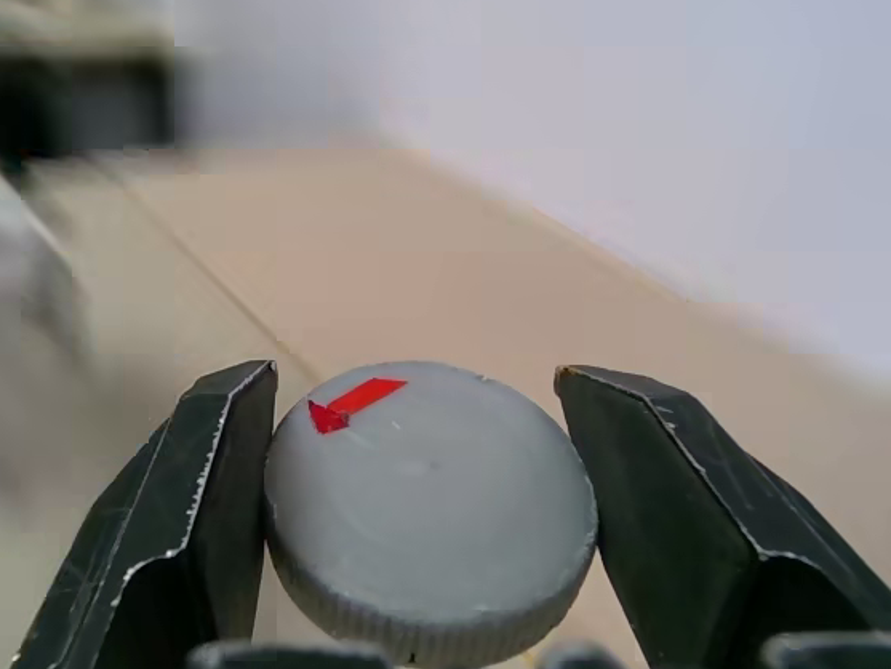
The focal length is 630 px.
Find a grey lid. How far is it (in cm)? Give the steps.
Location: (434, 520)
Edges: (270, 453), (585, 575)
Size in the image = √((585 - 270)² + (575 - 453)²) = 338 px
Actual size ≈ 4.3 cm
Depth = focal length × actual size / size in the image = 630 × 4.3 / 338 = 8.0 cm
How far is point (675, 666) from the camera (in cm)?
6.8
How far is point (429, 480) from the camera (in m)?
0.084
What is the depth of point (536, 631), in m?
0.074
